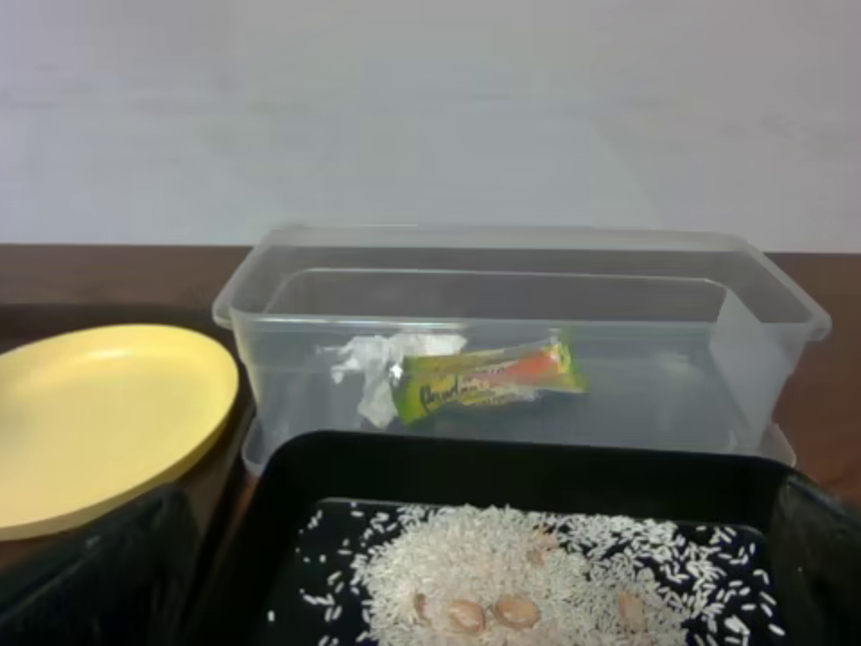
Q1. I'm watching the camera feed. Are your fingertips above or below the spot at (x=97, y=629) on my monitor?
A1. Above.

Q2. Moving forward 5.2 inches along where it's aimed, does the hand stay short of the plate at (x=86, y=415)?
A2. Yes.

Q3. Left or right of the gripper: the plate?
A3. left

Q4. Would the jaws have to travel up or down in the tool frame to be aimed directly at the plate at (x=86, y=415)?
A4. Down.

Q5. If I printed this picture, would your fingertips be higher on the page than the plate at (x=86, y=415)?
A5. No.

